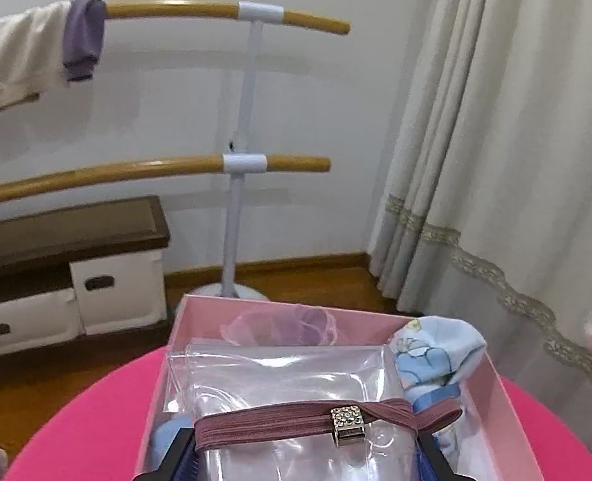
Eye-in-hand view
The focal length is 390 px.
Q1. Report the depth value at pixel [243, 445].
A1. 95 mm

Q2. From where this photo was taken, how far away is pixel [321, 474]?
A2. 91 mm

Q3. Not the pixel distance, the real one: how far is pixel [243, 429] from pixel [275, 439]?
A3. 9 mm

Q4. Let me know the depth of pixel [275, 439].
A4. 94 mm

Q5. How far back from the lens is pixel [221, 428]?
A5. 96 mm

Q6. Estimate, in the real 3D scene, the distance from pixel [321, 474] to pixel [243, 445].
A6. 23 mm

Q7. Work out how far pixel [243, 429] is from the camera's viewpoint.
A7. 96 mm

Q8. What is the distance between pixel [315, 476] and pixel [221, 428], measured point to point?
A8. 29 mm

